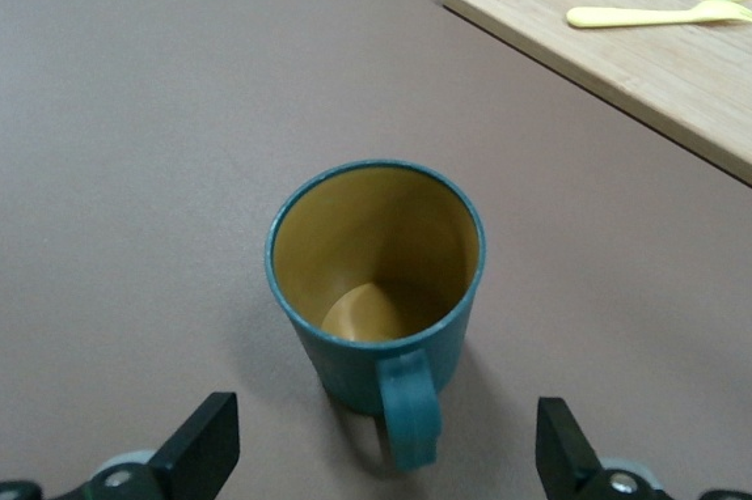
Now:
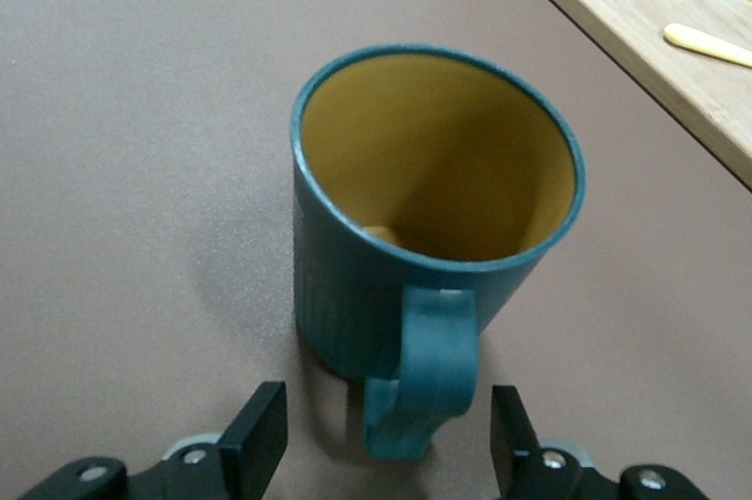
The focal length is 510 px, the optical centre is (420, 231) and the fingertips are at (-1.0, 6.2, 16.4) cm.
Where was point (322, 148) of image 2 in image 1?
[298, 258]
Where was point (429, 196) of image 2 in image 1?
[393, 253]
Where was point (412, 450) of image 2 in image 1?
[426, 460]
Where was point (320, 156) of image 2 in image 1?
[298, 265]
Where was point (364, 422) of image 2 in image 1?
[390, 447]
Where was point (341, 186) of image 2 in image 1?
[325, 268]
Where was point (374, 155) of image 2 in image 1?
[338, 242]
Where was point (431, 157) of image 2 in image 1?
[382, 228]
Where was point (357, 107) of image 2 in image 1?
[312, 222]
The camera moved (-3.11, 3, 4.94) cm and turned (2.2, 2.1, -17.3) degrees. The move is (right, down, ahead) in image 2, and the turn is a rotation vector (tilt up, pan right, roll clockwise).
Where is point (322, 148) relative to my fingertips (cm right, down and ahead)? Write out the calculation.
Same point in image 1: (298, 258)
Lens distortion: small
With the camera's turn undone = (298, 258) rotated by (-2.2, -2.1, 17.3) degrees = (273, 237)
Disparity in y = 237 − 148 = 89 px
Pixels from centre = 237 − 231 = 6 px
Depth = (focal length × move down − pixels from centre × move ahead) / disparity = (510 × 3 − 6 × 4.94) / 89 = (1530 − 29.64) / 89 = 1500.36 / 89 = 16.9 cm
Right of the camera = (x − centre x) × depth / focal length = (322 − 420) × 16.9 / 510 = -3.2 cm
Down from the camera = (y − centre y) × depth / focal length = (148 − 231) × 16.9 / 510 = -2.8 cm
Offset = (right, down, depth) − fingertips = (-3.2, -2.8, 16.9) − (-1.0, 6.2, 16.4) = (-2.2, -9.0, 0.5) cm
Between the fingers? no
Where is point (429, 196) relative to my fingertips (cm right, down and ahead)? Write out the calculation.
Same point in image 1: (393, 253)
Lens distortion: small
With the camera's turn undone = (393, 253) rotated by (-2.2, -2.1, 17.3) degrees = (366, 261)
Disparity in y = 261 − 196 = 65 px
Pixels from centre = 261 − 231 = 30 px
Depth = (focal length × move down − pixels from centre × move ahead) / disparity = (510 × 3 − 30 × 4.94) / 65 = (1530 − 148.2) / 65 = 1381.8 / 65 = 21.3 cm
Right of the camera = (x − centre x) × depth / focal length = (429 − 420) × 21.3 / 510 = 0.4 cm
Down from the camera = (y − centre y) × depth / focal length = (196 − 231) × 21.3 / 510 = -1.5 cm
Offset = (right, down, depth) − fingertips = (0.4, -1.5, 21.3) − (-1.0, 6.2, 16.4) = (1.4, -7.7, 4.9) cm
Between the fingers? no
